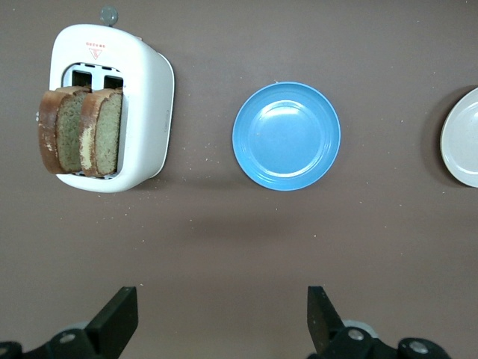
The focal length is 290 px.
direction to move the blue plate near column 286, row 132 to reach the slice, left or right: left
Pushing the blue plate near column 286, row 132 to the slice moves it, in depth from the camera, closer
